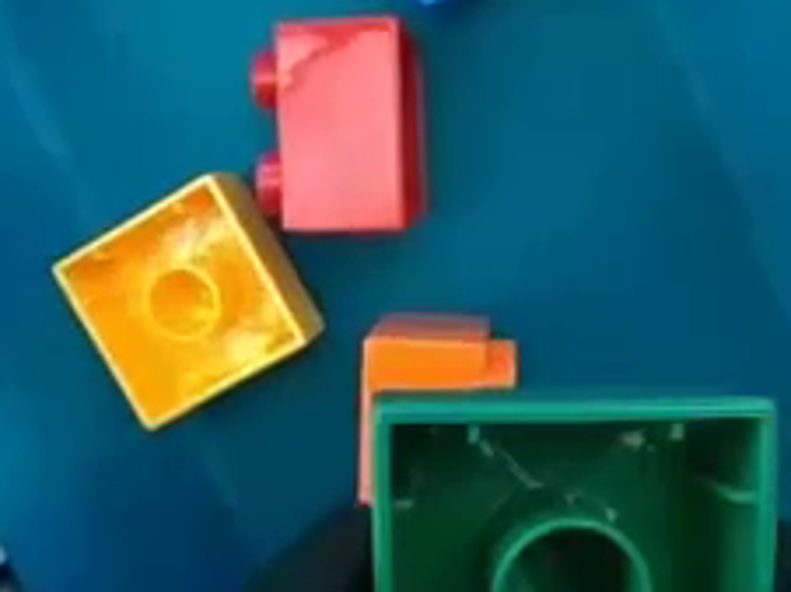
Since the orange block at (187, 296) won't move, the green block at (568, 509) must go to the left in the image to meet it.
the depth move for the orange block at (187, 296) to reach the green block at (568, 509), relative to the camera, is closer
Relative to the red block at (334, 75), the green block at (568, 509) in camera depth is closer.
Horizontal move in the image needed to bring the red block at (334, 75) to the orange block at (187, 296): left.
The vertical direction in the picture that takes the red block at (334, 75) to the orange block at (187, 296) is down.
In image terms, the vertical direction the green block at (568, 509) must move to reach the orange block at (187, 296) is up.
